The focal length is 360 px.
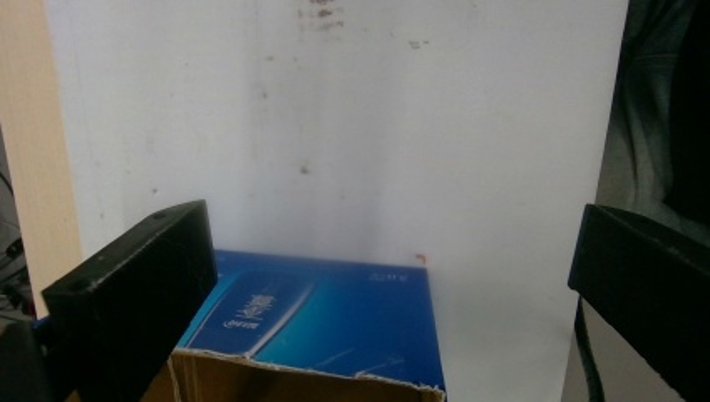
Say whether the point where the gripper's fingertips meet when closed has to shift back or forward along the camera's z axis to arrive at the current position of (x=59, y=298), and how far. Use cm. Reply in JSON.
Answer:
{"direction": "back", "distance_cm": 5.5}

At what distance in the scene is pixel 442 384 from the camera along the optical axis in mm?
190

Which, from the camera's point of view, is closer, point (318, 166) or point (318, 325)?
point (318, 325)

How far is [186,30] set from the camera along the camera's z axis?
0.324 m

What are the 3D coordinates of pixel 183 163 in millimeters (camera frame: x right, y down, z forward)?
(-166, -37, 351)

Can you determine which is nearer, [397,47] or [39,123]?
[397,47]

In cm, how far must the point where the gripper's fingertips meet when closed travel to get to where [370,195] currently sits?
22.3

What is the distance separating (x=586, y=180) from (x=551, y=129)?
0.054 meters

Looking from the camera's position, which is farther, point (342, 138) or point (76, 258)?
point (76, 258)

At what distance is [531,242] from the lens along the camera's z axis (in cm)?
32.9

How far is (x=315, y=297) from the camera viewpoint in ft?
0.901

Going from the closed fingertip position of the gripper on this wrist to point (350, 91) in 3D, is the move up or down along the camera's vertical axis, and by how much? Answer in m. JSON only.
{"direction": "up", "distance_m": 0.104}

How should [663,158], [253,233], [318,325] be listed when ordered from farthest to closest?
[663,158]
[253,233]
[318,325]

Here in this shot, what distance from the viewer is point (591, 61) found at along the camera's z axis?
29.2 centimetres

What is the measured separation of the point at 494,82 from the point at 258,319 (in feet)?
0.856

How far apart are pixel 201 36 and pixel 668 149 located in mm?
482

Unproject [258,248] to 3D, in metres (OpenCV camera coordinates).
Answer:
(-0.096, 0.047, 0.361)

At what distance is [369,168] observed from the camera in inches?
13.02

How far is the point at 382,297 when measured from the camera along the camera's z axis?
0.281m

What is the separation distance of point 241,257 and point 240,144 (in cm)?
10.7

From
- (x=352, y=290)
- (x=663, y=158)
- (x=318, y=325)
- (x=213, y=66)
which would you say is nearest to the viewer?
(x=318, y=325)

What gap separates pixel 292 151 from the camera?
335 mm

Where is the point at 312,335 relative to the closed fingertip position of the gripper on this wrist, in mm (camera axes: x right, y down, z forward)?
(-36, 76, 111)

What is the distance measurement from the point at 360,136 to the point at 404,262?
0.409 feet

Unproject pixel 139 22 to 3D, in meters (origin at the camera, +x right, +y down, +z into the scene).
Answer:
(-0.195, -0.162, 0.327)

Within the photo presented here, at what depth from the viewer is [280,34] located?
0.315m

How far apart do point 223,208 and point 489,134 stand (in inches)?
10.11
